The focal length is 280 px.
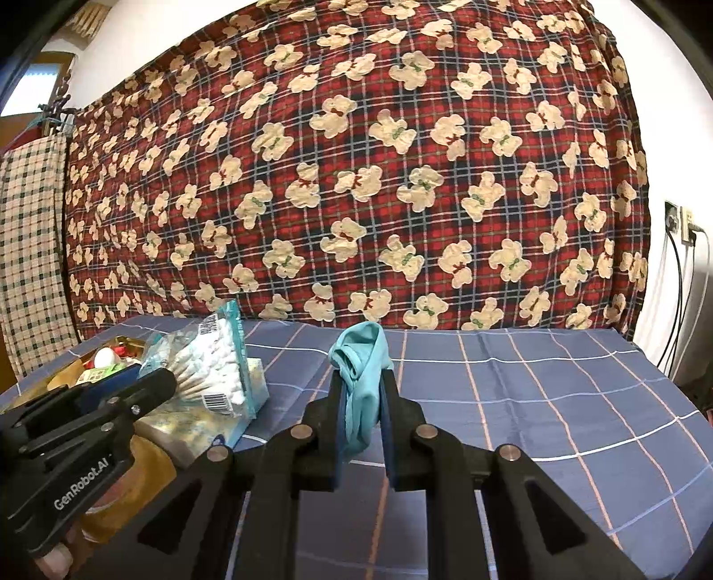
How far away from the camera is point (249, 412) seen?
14.2cm

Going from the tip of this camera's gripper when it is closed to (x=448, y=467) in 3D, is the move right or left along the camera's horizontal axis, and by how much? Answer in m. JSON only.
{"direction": "right", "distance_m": 0.022}

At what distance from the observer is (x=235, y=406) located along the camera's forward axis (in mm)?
138

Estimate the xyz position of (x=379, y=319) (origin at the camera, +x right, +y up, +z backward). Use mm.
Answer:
(34, -21, -475)

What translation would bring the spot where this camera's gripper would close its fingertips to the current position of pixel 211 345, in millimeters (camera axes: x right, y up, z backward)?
(-87, 15, -12)

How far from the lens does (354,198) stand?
401mm

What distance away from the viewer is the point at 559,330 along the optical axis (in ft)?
1.318

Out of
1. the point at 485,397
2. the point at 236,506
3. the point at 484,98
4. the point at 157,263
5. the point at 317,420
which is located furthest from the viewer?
the point at 157,263

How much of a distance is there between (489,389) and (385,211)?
292 mm

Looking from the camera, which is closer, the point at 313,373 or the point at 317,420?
the point at 317,420

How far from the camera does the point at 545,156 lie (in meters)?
0.322

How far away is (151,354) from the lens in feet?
0.473

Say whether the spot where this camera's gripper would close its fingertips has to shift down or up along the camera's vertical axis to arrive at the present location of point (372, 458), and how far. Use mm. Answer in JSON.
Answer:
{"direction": "down", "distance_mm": 88}

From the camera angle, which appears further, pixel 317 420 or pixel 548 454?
pixel 548 454

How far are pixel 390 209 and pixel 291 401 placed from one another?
0.305 meters

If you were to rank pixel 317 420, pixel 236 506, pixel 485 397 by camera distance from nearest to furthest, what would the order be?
pixel 236 506, pixel 317 420, pixel 485 397

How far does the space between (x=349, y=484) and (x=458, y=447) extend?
14.9cm

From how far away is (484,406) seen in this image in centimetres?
25.2

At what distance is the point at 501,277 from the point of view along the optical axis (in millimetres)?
410

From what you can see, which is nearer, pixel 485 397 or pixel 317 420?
pixel 317 420

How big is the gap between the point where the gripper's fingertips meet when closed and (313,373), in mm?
219

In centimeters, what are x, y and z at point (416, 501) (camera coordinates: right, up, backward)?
(4.1, -13.8, -15.7)

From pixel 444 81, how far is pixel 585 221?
0.338m

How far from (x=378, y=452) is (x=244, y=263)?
39.5 cm

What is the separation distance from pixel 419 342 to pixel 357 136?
0.334 meters

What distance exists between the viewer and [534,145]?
323mm

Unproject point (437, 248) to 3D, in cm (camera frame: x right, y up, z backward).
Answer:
(12.4, 9.4, -41.9)
